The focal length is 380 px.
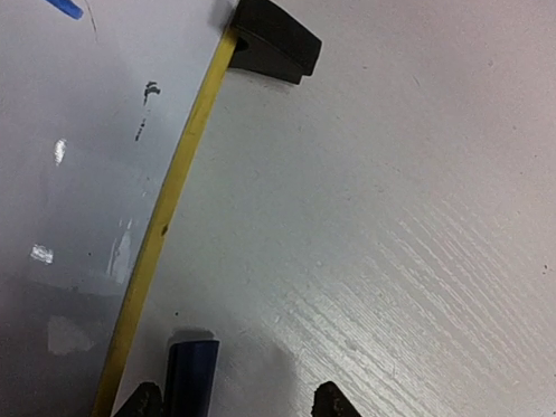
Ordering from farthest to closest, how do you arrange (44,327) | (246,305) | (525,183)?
(525,183) → (246,305) → (44,327)

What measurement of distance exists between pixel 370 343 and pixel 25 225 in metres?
0.106

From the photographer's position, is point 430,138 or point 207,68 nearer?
point 207,68

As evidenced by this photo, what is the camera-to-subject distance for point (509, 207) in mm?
133

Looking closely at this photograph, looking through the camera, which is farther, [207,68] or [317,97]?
[317,97]

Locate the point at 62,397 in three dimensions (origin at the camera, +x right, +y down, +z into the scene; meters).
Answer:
(-0.050, 0.046, 0.073)

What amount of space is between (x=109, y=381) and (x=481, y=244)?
13.1 cm

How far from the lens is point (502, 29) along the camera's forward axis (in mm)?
151

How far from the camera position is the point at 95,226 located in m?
0.078

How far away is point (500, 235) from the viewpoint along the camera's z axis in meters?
0.131

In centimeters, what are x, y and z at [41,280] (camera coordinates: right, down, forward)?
(-4.9, 1.5, 6.8)

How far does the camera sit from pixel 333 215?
0.409 ft

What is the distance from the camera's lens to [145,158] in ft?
0.288

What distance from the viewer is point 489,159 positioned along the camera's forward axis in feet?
0.446

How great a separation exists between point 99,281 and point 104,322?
1.1cm

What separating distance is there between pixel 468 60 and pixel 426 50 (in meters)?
0.021

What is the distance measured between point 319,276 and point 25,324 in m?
0.086

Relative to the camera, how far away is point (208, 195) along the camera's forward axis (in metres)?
0.121

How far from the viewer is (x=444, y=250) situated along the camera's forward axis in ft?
0.416

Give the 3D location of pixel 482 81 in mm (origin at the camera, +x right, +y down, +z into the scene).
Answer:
(89, -54, 143)

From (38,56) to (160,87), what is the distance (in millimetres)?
33

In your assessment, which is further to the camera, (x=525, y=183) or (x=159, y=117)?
(x=525, y=183)

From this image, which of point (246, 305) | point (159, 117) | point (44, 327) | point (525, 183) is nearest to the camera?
point (44, 327)
